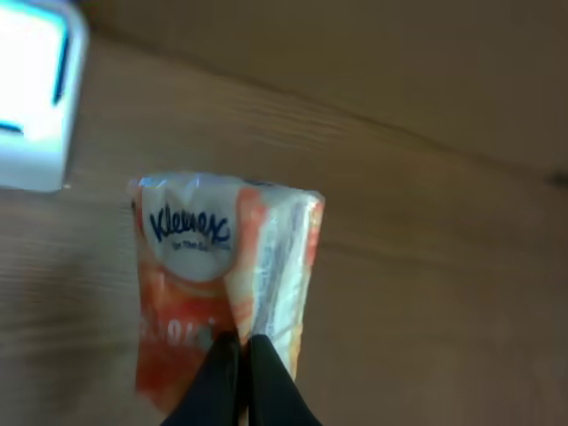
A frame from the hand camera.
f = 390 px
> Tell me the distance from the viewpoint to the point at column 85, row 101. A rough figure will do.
About 32 cm.
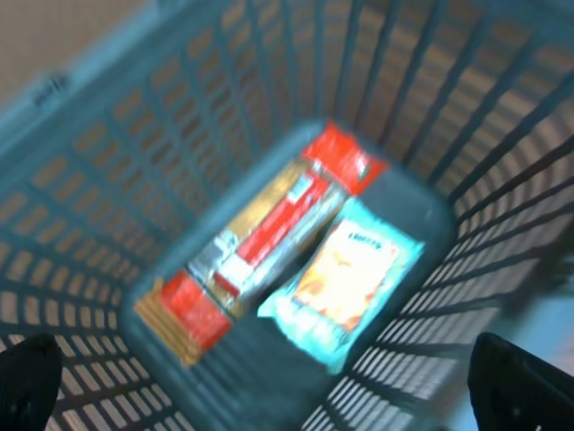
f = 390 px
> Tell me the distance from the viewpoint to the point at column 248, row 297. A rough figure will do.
About 40 cm.
